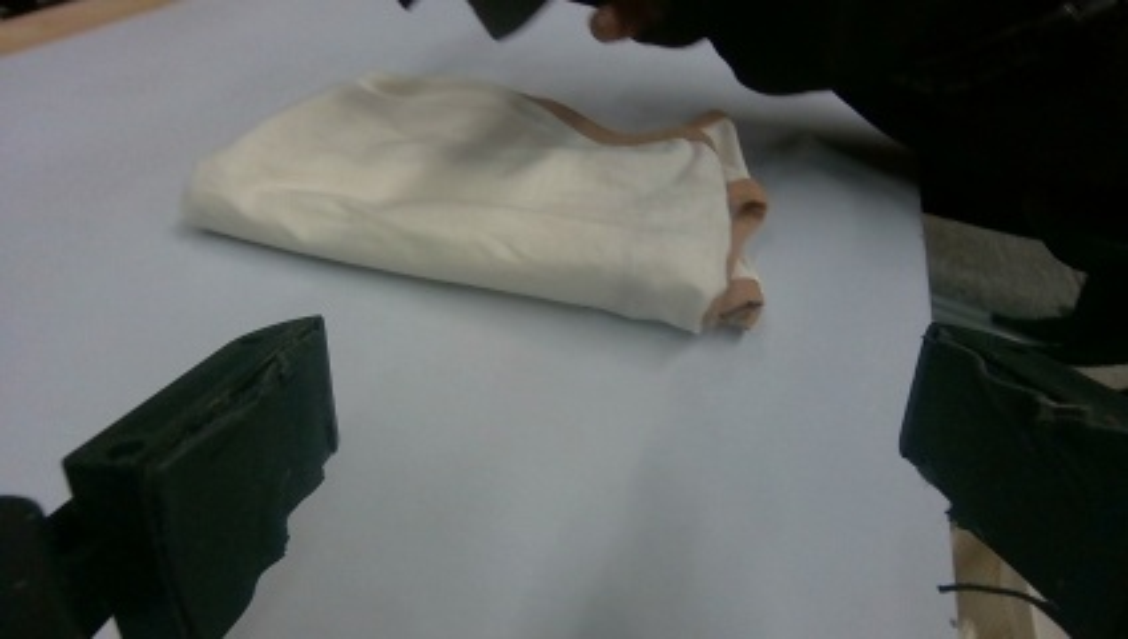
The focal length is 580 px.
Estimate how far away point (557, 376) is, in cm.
20.1
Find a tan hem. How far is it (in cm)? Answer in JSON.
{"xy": [743, 227], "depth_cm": 24.7}
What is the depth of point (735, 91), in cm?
39.5
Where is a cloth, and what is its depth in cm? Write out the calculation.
Location: (493, 211)
Endpoints: (212, 156), (758, 229)
Apparent size = √((758 − 212)² + (229 − 156)²) = 551 px
Physical size ≈ 22.9 cm
Depth = focal length × physical size / apparent size = 580 × 22.9 / 551 = 24.1 cm
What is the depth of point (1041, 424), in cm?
6.6
